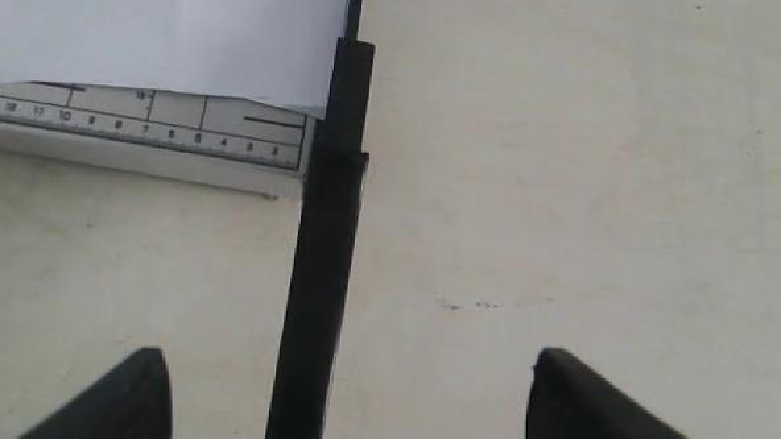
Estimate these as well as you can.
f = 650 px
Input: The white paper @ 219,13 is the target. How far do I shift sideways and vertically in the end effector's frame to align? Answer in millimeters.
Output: Left by 52 millimeters; up by 60 millimeters
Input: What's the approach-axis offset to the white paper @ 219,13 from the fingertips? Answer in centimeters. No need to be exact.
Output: 17 centimeters
